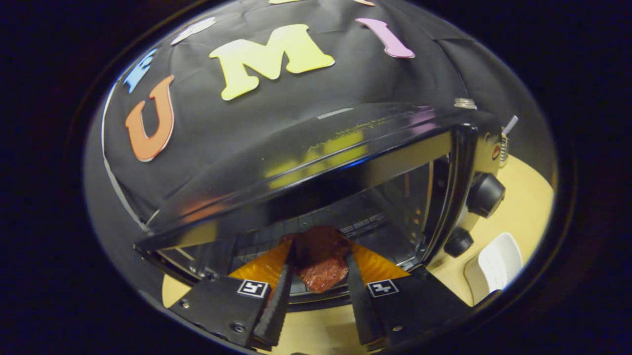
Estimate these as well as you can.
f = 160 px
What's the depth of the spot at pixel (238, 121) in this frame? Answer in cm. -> Somewhere near 37.5 cm.
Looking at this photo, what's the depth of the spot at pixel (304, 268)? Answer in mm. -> Depth: 114 mm.
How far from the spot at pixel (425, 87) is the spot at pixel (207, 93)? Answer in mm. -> Close to 755 mm.
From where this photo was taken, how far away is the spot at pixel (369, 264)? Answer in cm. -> Somewhere near 9.6 cm.
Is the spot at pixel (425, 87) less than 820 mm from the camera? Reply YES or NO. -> YES
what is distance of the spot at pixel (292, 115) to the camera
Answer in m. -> 0.403 m or so.
